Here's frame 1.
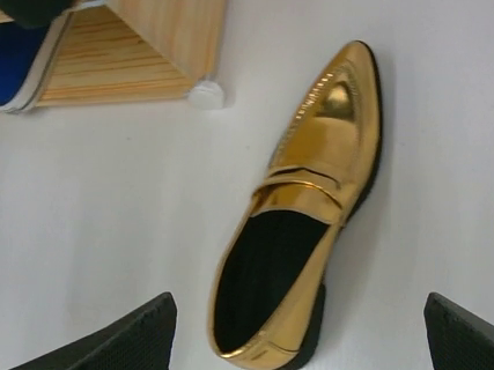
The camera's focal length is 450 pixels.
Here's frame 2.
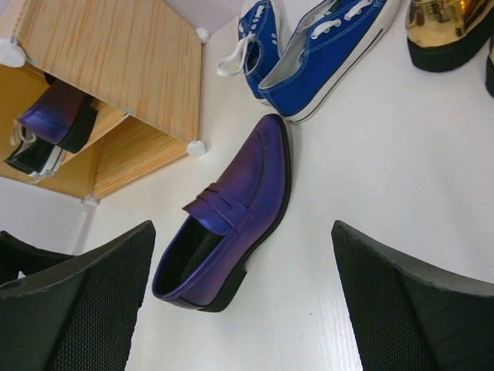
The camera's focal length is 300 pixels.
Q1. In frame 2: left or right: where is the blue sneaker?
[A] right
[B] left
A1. [A] right

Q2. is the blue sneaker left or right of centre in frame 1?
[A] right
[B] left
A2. [B] left

